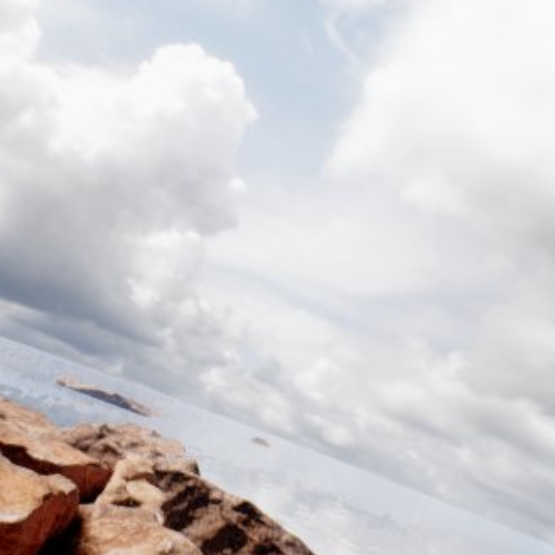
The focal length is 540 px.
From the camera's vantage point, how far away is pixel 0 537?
116 ft

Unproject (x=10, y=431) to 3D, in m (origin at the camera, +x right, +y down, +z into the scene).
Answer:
(-39.58, 23.06, 72.85)

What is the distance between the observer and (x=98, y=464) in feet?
240

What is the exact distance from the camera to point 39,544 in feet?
141

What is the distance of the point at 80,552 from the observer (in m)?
52.2

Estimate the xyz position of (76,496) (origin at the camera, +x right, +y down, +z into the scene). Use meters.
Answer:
(-22.86, 25.03, 56.45)

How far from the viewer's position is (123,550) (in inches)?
2102

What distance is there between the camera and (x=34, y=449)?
226ft

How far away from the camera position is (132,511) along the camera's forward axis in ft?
198

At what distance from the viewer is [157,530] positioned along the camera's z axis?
57462mm

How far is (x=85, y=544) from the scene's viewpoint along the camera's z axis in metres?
53.8
